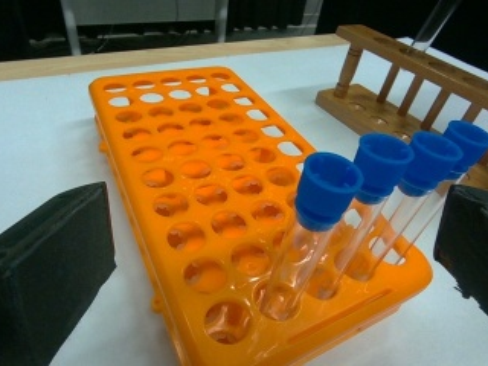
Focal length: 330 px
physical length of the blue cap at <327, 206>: 2.3 centimeters
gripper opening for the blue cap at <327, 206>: 1.5 centimeters
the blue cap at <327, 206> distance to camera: 8.9 centimeters
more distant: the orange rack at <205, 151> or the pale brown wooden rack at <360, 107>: The pale brown wooden rack
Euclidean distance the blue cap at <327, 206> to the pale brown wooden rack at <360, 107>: 30.1 centimeters
